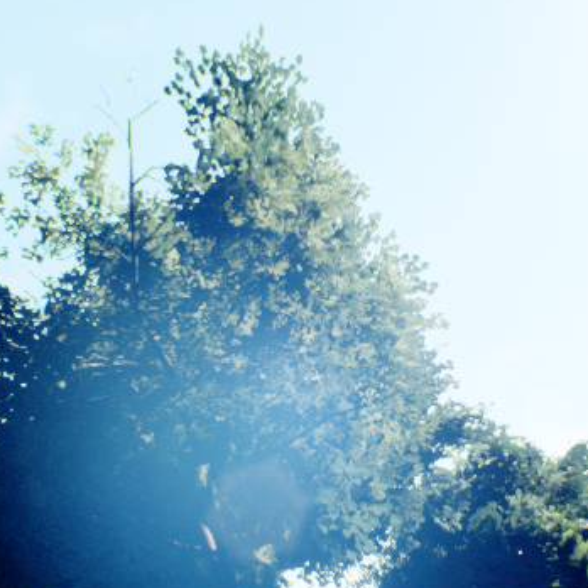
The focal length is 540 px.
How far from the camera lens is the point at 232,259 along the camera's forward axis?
13.4 metres

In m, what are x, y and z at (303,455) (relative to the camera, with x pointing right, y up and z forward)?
(0.39, -6.11, 19.72)

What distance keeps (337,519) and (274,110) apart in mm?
20786

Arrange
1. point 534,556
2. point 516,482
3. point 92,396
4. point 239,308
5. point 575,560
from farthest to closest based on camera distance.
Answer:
point 516,482
point 534,556
point 575,560
point 239,308
point 92,396

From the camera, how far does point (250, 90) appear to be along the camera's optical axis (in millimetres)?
29568

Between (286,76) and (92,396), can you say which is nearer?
(92,396)

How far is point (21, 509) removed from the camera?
54.4ft

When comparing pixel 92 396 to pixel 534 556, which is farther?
pixel 534 556

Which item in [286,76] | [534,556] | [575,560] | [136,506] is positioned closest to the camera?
[136,506]

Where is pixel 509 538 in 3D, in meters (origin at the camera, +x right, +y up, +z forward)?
(21.60, -24.58, 49.09)

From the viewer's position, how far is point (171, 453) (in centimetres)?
1698

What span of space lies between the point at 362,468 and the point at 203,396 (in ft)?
21.2

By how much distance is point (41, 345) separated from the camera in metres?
16.0

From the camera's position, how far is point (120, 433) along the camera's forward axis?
1662 centimetres

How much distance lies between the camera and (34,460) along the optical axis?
16578 millimetres

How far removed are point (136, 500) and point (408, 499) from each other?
41.5ft

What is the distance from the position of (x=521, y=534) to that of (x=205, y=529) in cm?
4446

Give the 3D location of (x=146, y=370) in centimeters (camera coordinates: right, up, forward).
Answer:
(-396, -223, 1542)

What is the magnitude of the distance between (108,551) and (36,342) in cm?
1241

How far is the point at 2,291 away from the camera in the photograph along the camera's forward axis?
17.5 meters

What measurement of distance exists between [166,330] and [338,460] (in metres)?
9.14

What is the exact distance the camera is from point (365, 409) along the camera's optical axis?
25.3 m

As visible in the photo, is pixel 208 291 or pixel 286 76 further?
pixel 286 76
